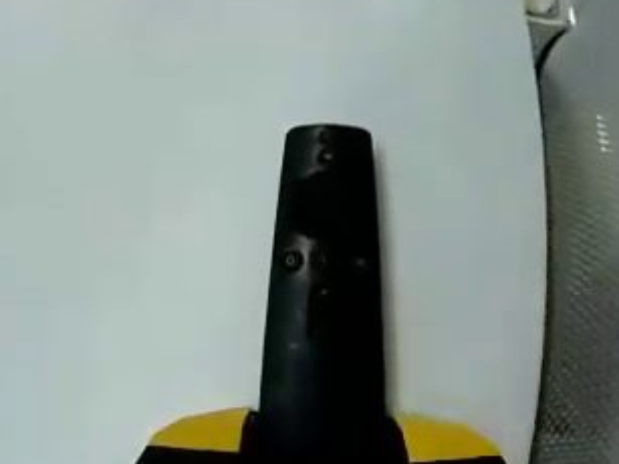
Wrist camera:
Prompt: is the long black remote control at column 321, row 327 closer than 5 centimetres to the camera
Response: no

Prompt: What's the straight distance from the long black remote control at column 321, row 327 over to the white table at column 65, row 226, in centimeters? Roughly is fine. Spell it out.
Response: thirteen centimetres

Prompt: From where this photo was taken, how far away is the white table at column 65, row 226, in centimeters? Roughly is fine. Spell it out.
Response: seventeen centimetres

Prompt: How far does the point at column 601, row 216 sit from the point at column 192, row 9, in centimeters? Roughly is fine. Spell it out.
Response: twenty-nine centimetres

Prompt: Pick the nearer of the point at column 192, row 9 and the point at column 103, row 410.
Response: the point at column 103, row 410

